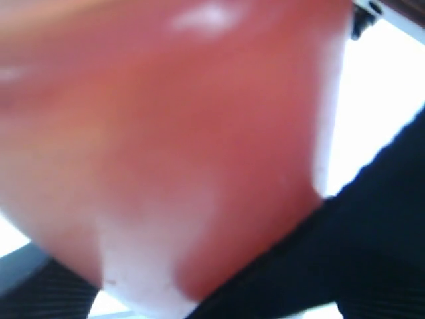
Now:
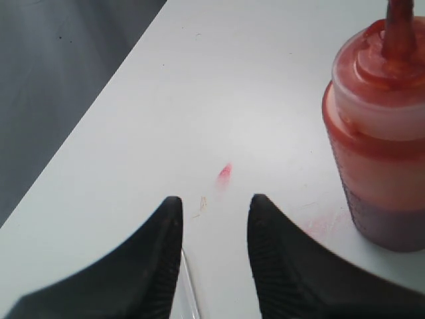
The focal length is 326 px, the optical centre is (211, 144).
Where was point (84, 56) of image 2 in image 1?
out of view
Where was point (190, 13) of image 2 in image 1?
out of view
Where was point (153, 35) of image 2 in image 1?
out of view
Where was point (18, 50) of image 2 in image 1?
out of view
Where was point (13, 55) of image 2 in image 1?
out of view
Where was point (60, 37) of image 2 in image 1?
out of view
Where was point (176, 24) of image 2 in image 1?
out of view
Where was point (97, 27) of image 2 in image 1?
out of view
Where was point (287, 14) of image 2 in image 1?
out of view
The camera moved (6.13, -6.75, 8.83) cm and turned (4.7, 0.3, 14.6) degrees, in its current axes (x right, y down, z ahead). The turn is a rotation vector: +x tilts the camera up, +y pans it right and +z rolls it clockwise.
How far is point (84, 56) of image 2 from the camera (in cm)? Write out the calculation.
Match in image 1: out of view, so can't triangulate
Depth ~ 105.3 cm
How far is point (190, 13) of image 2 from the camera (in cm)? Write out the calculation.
Match in image 1: out of view, so can't triangulate
Depth ~ 53.5 cm
